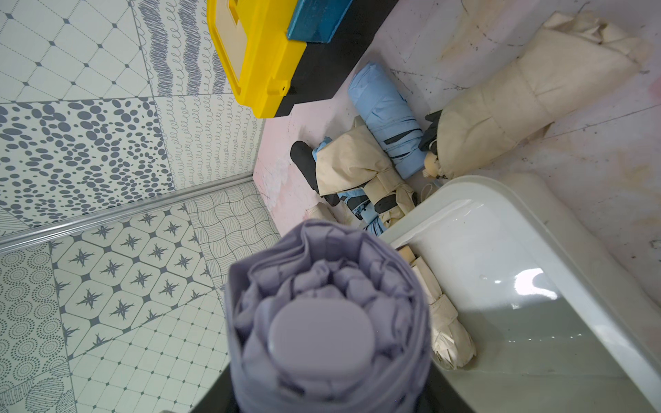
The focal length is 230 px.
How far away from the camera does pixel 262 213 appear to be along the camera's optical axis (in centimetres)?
93.2

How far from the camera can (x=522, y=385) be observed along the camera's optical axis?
25.3 cm

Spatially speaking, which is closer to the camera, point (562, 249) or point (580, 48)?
point (562, 249)

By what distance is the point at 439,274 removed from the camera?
362 mm

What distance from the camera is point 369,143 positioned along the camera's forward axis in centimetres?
33.4

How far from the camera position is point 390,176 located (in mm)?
333

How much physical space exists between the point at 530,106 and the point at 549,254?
0.121 meters

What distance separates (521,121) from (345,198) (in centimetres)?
26.5

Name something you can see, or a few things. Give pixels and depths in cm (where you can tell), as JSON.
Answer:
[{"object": "white storage box", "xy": [465, 186], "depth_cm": 15.6}, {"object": "folded lilac umbrella", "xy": [322, 321]}, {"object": "beige folded umbrella", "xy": [447, 329], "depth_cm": 32.0}]

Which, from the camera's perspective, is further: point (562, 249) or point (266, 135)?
point (266, 135)

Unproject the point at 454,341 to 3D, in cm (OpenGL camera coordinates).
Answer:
(17.2, -17.6, -31.2)

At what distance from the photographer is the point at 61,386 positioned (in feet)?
1.759

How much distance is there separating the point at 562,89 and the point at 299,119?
0.463 metres

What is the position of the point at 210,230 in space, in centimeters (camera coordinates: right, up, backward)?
(-41.7, -9.3, -82.3)

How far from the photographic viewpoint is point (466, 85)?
0.266 meters

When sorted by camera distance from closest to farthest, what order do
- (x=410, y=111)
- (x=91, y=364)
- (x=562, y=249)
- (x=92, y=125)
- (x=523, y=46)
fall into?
1. (x=562, y=249)
2. (x=523, y=46)
3. (x=410, y=111)
4. (x=92, y=125)
5. (x=91, y=364)

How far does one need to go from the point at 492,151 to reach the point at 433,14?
0.564ft

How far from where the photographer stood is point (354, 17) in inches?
10.78
